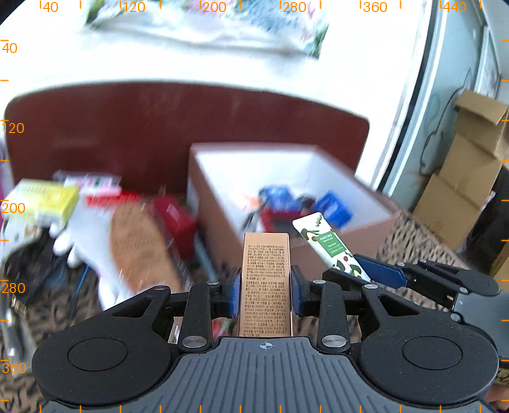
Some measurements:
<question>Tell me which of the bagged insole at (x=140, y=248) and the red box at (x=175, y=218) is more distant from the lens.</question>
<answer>red box</answer>
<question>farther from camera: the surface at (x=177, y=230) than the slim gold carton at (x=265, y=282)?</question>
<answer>Yep.</answer>
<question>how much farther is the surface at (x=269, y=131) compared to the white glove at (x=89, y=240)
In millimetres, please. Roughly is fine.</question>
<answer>234</answer>
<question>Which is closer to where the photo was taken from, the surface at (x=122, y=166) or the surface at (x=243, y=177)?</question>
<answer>surface at (x=122, y=166)</answer>
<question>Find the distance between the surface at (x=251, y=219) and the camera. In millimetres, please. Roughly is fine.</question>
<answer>427</answer>
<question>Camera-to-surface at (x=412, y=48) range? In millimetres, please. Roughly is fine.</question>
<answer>566</answer>
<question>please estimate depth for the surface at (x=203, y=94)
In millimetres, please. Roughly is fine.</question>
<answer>374</answer>
